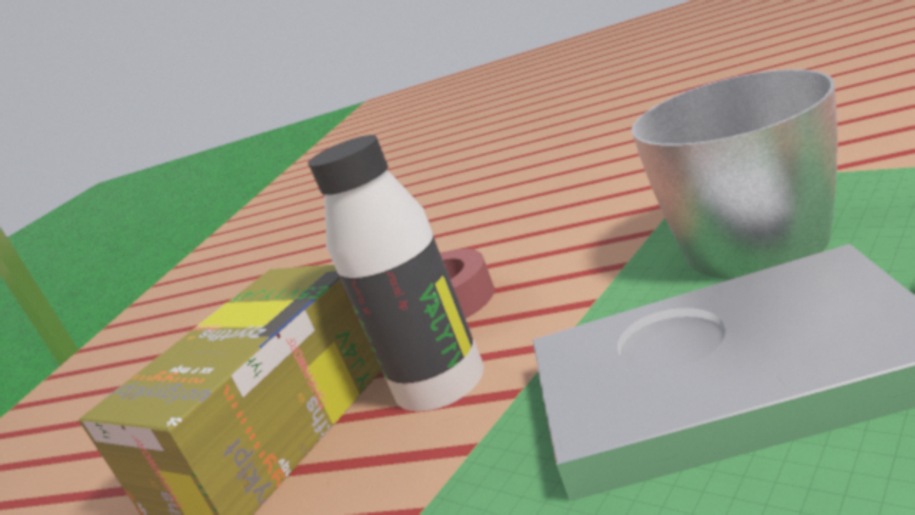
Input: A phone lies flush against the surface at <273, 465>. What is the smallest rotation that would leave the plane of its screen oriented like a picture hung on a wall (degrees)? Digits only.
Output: 0
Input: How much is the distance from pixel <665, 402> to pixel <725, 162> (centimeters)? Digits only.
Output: 10.7
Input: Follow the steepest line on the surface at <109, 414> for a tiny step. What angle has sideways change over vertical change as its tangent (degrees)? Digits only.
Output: 89
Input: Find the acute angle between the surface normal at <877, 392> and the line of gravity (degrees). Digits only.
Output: 90
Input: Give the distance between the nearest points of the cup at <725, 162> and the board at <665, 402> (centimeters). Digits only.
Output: 1.7
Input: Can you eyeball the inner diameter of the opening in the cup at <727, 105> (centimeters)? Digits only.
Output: 8.2
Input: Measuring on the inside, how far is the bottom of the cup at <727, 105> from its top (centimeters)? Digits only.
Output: 6.1
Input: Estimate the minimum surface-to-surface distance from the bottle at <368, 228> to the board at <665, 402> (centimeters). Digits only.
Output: 3.1
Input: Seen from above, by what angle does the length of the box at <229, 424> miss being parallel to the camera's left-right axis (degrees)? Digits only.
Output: 60
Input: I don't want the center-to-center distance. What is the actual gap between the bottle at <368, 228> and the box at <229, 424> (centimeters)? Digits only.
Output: 1.6
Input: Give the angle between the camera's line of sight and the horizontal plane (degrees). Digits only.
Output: 22
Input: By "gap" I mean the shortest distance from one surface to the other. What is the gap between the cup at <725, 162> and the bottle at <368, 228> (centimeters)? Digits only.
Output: 9.9
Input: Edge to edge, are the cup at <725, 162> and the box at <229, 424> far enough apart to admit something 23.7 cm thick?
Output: No.
